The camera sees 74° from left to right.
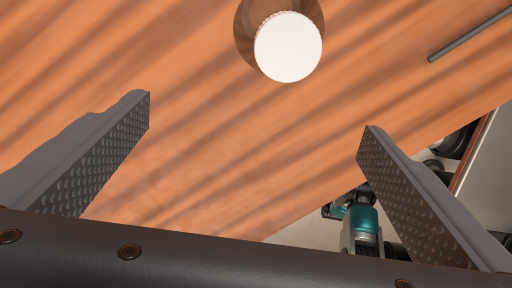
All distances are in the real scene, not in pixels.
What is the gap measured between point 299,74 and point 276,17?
3.0 cm

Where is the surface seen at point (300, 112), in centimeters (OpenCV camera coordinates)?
(5.5, -3.9, 42.5)

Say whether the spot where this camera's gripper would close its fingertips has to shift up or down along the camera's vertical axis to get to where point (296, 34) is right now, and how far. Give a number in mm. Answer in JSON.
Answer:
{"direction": "up", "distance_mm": 42}

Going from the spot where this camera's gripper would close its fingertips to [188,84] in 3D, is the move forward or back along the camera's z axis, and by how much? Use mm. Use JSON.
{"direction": "forward", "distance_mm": 203}

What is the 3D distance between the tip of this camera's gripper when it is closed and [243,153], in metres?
0.243

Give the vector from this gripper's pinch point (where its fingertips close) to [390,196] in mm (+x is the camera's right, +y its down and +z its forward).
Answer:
(63, 35, -46)

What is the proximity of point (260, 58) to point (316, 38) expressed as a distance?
0.095 ft

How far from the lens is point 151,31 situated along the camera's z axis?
38.6 cm

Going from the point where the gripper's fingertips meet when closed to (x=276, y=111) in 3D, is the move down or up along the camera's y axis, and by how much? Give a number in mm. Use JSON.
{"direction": "up", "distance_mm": 30}

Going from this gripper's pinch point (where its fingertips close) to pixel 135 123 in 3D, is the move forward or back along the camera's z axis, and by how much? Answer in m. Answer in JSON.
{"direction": "back", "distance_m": 0.030}

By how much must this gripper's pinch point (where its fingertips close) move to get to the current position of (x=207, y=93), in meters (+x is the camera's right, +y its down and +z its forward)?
(-0.059, -0.051, 0.207)

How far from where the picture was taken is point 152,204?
48.3cm

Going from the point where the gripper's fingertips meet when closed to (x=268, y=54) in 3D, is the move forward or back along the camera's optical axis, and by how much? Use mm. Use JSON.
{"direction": "back", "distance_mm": 38}

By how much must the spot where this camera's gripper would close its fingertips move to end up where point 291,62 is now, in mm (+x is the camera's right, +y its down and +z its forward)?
(17, -30, -37)

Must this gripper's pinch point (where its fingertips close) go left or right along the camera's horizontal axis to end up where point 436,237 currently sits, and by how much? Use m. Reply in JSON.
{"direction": "right", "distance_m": 0.063}

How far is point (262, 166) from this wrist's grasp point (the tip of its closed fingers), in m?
0.252

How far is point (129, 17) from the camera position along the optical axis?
14.95 inches

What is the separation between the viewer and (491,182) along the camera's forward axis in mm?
560

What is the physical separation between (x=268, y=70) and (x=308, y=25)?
0.029 metres

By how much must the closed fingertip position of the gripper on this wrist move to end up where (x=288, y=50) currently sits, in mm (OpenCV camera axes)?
(16, -35, -39)
